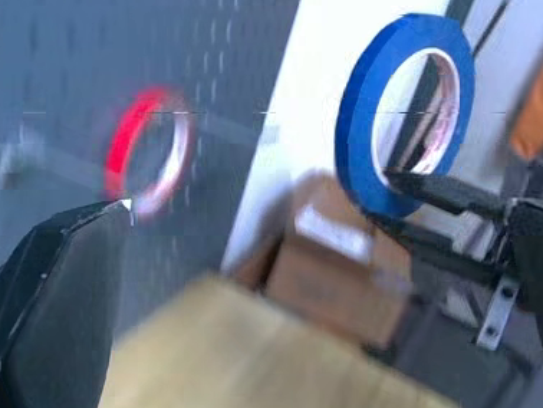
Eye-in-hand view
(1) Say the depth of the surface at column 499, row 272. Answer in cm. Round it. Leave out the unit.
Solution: 29
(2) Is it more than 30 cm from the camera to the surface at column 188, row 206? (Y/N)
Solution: Y.
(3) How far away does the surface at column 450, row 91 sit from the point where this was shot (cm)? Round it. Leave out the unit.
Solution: 32
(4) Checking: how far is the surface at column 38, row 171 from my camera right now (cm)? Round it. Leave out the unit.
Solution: 29
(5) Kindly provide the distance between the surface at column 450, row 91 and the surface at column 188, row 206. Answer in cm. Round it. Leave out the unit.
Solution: 24
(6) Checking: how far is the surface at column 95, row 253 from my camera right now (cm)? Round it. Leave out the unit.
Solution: 9
